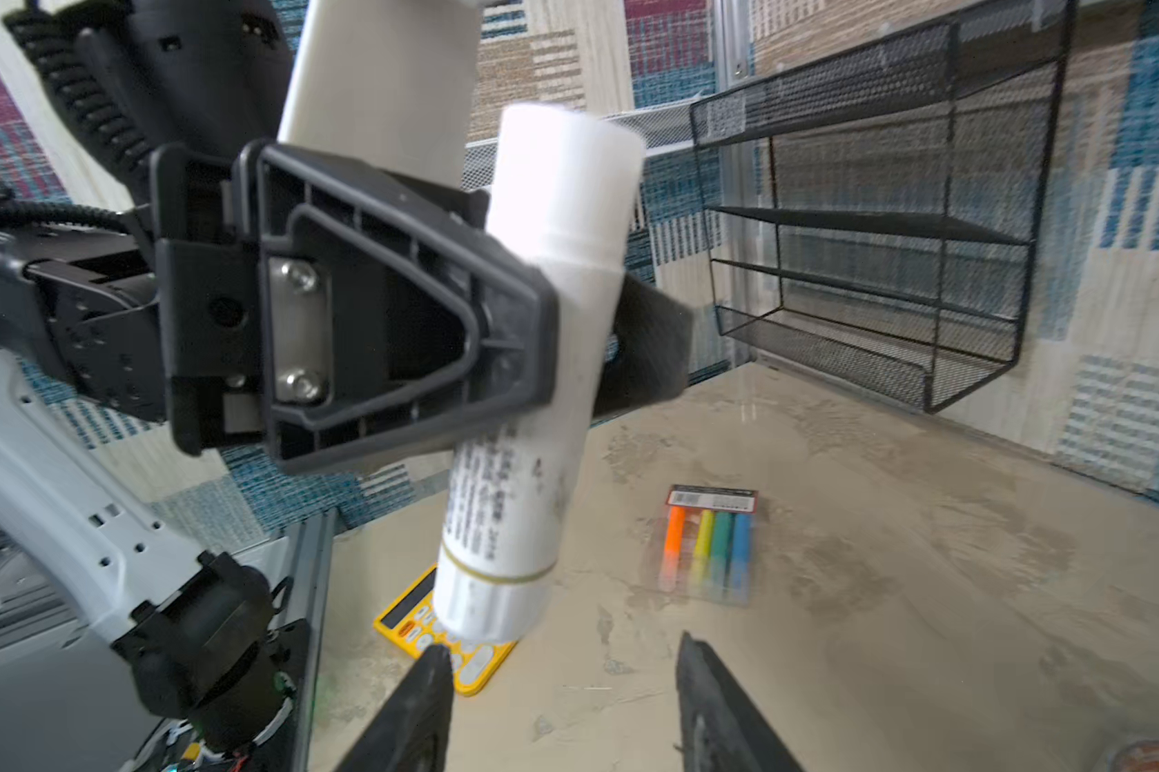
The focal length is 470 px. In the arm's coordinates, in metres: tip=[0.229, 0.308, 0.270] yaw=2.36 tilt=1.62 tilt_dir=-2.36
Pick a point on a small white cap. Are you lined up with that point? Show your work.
Small white cap: pixel (484, 610)
Spot straight below the gripper: (561, 674)
Error right in the picture ≈ -0.011 m
Error up in the picture ≈ 0.001 m
Picture right, in the arm's axes = (cos(yaw), sin(yaw)) = (cos(2.36), sin(2.36)) = (-0.710, 0.704)
Picture up, in the arm's axes = (-sin(yaw), cos(yaw)) = (-0.704, -0.710)
Move = error right × picture right + error up × picture up = -0.011 × (-0.710, 0.704) + 0.001 × (-0.704, -0.710) = (0.007, -0.008) m
New position = tip + move = (0.229, 0.308) + (0.007, -0.008) = (0.236, 0.300) m
Distance to move = √(0.007² + (-0.008)²) = 0.011 m
Lined up (within 0.02 m)? 0.011 < 0.02, so yes
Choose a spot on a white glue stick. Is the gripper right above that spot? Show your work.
White glue stick: pixel (567, 159)
Spot straight below the gripper: (561, 674)
Error right in the picture ≈ 0.018 m
Error up in the picture ≈ 0.010 m
Picture right, in the arm's axes = (cos(yaw), sin(yaw)) = (cos(2.36), sin(2.36)) = (-0.710, 0.704)
Picture up, in the arm's axes = (-sin(yaw), cos(yaw)) = (-0.704, -0.710)
Move = error right × picture right + error up × picture up = 0.018 × (-0.710, 0.704) + 0.010 × (-0.704, -0.710) = (-0.020, 0.006) m
New position = tip + move = (0.229, 0.308) + (-0.020, 0.006) = (0.209, 0.314) m
Distance to move = √((-0.020)² + 0.006²) = 0.021 m
Lined up (within 0.02 m)? 0.021 ≥ 0.02, so no
